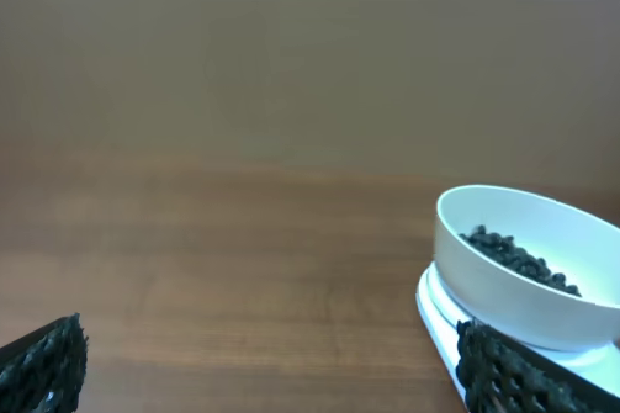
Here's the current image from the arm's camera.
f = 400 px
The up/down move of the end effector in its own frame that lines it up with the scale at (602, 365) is 17.6 cm down.
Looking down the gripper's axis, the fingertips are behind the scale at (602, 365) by 14.8 cm.
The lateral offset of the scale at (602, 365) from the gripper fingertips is 24.7 cm to the right.
